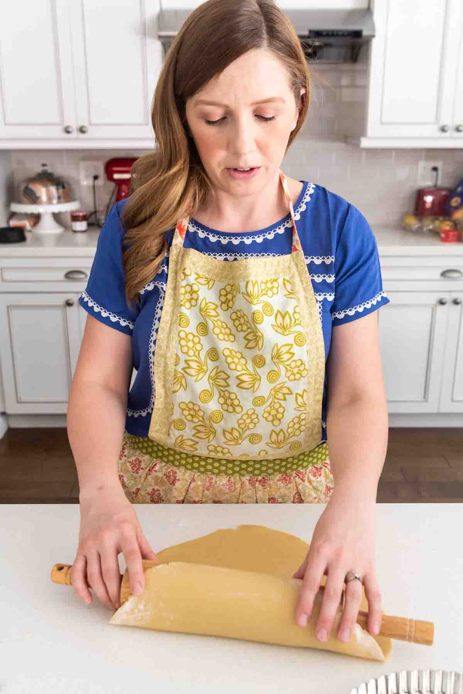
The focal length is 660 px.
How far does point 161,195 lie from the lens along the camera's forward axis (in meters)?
1.06

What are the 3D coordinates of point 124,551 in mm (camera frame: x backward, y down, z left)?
(-774, 240, 125)

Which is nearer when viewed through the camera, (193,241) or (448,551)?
(448,551)

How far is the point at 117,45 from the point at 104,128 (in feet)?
1.09

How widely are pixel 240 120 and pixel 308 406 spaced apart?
472 millimetres

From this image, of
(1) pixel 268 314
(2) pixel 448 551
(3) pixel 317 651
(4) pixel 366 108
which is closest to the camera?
(3) pixel 317 651

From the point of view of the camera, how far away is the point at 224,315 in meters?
1.08

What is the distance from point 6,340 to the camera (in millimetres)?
2969

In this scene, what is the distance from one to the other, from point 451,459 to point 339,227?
207 cm

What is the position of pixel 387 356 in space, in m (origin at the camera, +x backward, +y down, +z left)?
(-2.97, 0.04, -0.70)

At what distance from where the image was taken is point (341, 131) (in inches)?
125

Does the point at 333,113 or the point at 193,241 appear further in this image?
the point at 333,113

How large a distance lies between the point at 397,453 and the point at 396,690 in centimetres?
234

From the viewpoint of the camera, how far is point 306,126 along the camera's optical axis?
10.3 ft

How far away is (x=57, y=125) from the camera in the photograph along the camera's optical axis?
112 inches

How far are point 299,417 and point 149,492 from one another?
0.99 feet

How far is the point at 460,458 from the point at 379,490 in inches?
19.9

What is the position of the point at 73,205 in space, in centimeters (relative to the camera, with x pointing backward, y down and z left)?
(-313, -67, 74)

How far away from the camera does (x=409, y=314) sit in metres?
2.92

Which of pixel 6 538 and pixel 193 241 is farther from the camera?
pixel 193 241

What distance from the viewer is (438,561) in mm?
863

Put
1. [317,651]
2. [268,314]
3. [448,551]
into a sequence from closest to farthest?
[317,651]
[448,551]
[268,314]

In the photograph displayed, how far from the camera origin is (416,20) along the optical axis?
268 cm
